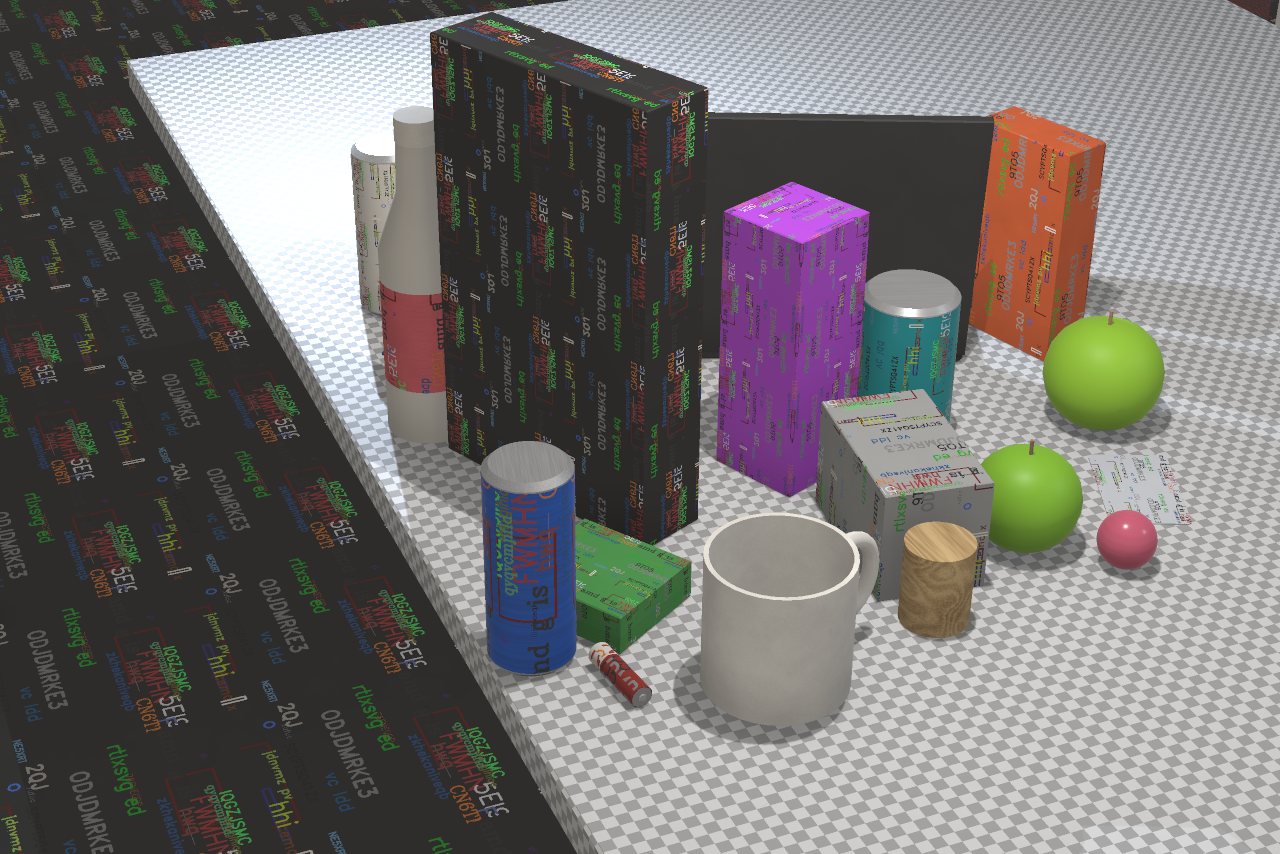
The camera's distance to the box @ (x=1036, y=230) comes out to 1.5 metres.
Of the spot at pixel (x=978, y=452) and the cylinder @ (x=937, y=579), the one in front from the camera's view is the cylinder @ (x=937, y=579).
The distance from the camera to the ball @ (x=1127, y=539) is 1.3 metres.
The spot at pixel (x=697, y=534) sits 1.4 metres from the camera.
